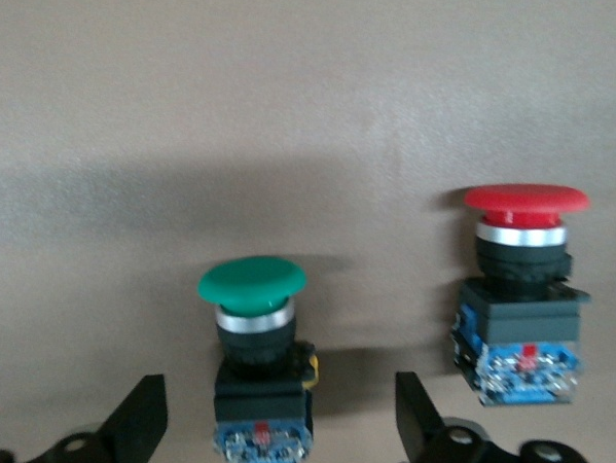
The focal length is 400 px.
Camera distance of the red-capped button located at (522, 295)? [cm] Answer in JSON. Answer: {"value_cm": 14}
Distance from point (222, 427) to the red-capped button located at (522, 295)? [cm] Answer in JSON. Answer: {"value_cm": 12}
What is the true 3D distance from point (76, 210) to point (411, 210)? [cm] Answer in JSON. Answer: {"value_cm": 13}
How far from the camera would you say point (222, 427) is? [cm] Answer in JSON. Answer: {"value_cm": 14}
From where this photo was taken, how far away is point (411, 210)? [cm] Answer in JSON. Answer: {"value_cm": 16}
Let me know the depth of point (83, 255). [cm] Answer in JSON. Answer: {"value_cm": 16}
Estimate how far from the lens point (98, 417) is. [cm] Answer in JSON. Answer: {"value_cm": 17}
